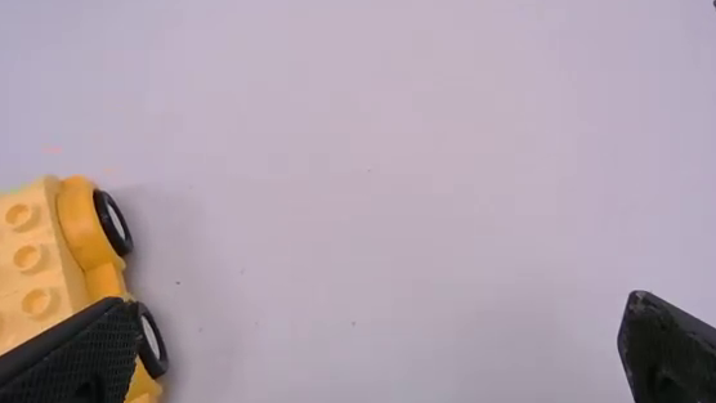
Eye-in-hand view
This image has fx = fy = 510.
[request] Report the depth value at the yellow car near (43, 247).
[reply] Relative to the camera, the yellow car near (43, 247) sits at a depth of 156mm.
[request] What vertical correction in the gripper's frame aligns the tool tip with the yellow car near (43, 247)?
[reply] The up/down move of the end effector in its own frame that lines it up with the yellow car near (43, 247) is 26mm down.
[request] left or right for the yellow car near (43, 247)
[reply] To center on the yellow car near (43, 247), the arm must translate left.
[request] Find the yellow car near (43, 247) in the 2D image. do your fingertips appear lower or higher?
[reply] In the 2D image, the fingertips appear lower than the yellow car near (43, 247).
